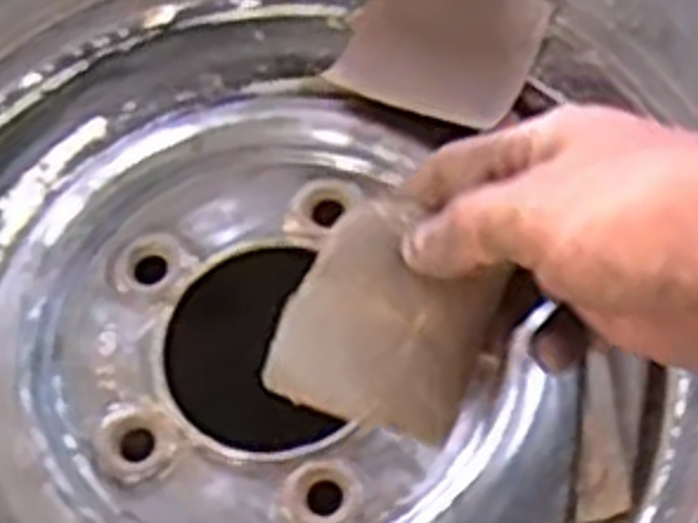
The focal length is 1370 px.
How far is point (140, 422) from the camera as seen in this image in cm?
67.2

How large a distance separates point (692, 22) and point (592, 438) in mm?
220

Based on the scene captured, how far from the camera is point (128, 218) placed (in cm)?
72.9

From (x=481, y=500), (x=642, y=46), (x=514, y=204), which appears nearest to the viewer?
(x=514, y=204)

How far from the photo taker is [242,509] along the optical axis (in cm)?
65.0

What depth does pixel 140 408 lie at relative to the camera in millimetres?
675

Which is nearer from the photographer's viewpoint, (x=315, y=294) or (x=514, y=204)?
(x=514, y=204)

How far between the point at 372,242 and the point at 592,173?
0.092m

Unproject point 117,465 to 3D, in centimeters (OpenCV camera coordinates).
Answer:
(-11.2, 9.8, 66.2)

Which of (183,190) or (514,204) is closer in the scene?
(514,204)

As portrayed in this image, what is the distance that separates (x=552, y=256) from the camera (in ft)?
1.270

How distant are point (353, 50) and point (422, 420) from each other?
1.213 ft

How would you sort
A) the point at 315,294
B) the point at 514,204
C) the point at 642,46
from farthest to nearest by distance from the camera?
the point at 642,46, the point at 315,294, the point at 514,204

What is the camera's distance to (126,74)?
78.1 cm

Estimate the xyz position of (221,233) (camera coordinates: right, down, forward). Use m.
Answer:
(-0.067, -0.015, 0.724)

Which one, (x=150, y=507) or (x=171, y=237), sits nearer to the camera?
(x=150, y=507)

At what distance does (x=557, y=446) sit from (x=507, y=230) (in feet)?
0.878

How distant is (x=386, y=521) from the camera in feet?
2.098

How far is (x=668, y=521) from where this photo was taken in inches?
23.84

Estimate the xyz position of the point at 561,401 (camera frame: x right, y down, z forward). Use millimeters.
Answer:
(102, 67, 648)

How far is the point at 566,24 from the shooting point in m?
0.723

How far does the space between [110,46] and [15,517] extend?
0.876 feet

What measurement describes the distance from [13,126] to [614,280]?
18.38 inches
